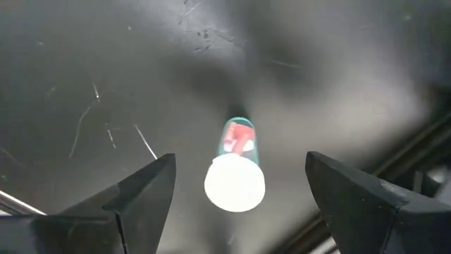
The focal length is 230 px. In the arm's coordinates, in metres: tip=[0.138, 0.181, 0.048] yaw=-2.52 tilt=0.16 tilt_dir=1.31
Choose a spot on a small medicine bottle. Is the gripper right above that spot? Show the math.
Small medicine bottle: pixel (236, 169)
Going straight down, the gripper lands at: (246, 165)
Offset right in the picture ≈ -0.004 m
Offset up in the picture ≈ 0.001 m
Picture right, in the arm's axes = (cos(yaw), sin(yaw)) = (cos(-2.52), sin(-2.52)) = (-0.813, -0.582)
Picture up, in the arm's axes = (-sin(yaw), cos(yaw)) = (0.582, -0.813)
Move = offset right × picture right + offset up × picture up = -0.004 × (-0.813, -0.582) + 0.001 × (0.582, -0.813) = (0.004, 0.002) m
Goal = tip + move = (0.138, 0.181) + (0.004, 0.002) = (0.142, 0.183) m
Distance to move = √(0.004² + 0.002²) = 0.004 m
Lined up (within 0.02 m)? 0.004 < 0.02, so yes
